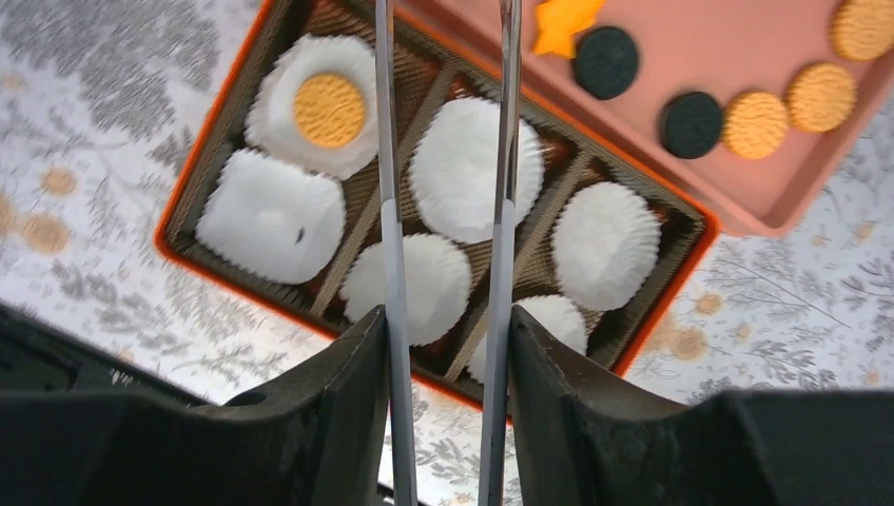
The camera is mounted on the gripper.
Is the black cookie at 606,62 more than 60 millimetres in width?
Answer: No
